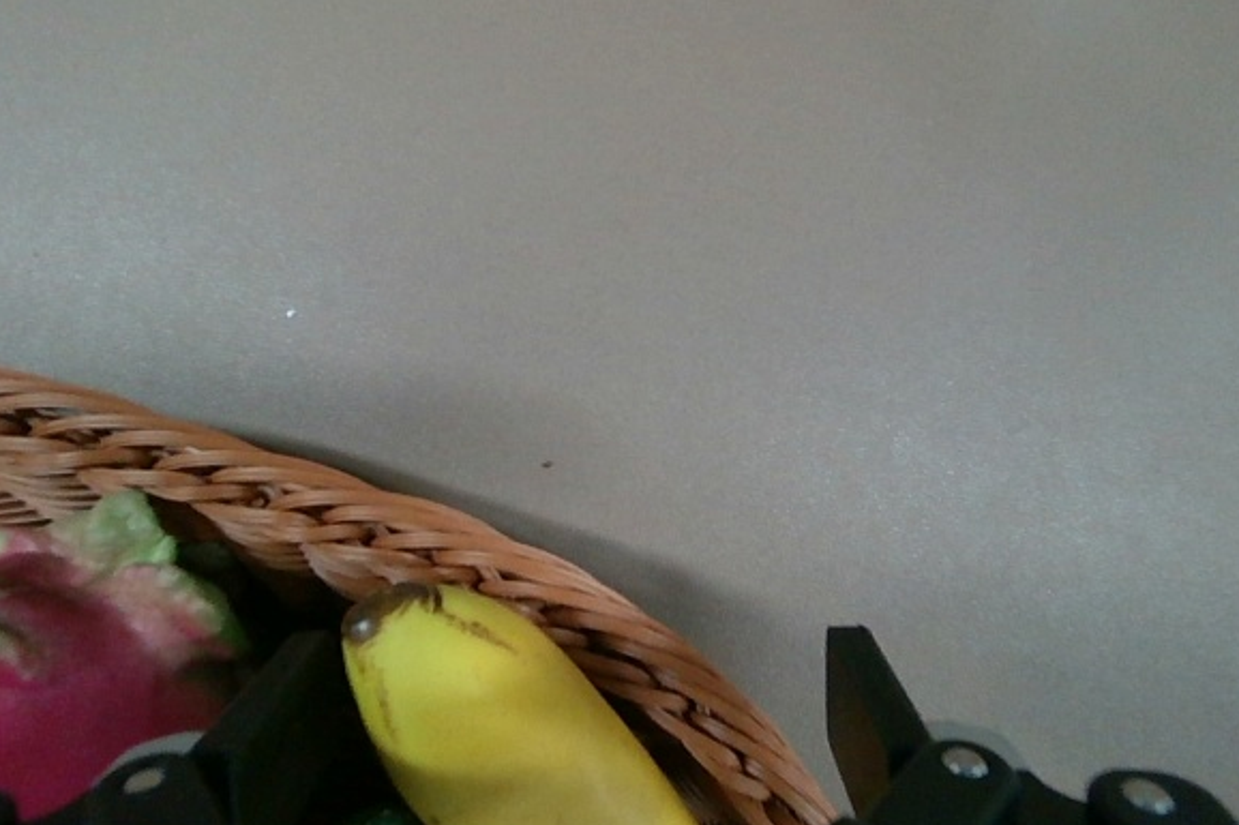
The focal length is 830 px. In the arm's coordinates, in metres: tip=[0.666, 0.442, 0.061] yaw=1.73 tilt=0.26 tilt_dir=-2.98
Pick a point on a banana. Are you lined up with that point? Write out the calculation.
Banana: pixel (506, 751)
Where the gripper would land: (583, 643)
Offset right in the picture ≈ -0.010 m
Offset up in the picture ≈ -0.010 m
Picture right, in the arm's axes = (cos(yaw), sin(yaw)) = (cos(1.73), sin(1.73)) = (-0.159, 0.987)
Picture up, in the arm's axes = (-sin(yaw), cos(yaw)) = (-0.987, -0.159)
Move = offset right * picture right + offset up * picture up = -0.010 * (-0.159, 0.987) + (-0.010) * (-0.987, -0.159) = (0.011, -0.008) m
New position = tip + move = (0.666, 0.442) + (0.011, -0.008) = (0.677, 0.434) m
Distance to move = sqrt(0.011^2 + (-0.008)^2) = 0.014 m
Lined up (within 0.02 m)? 0.014 < 0.02, so yes
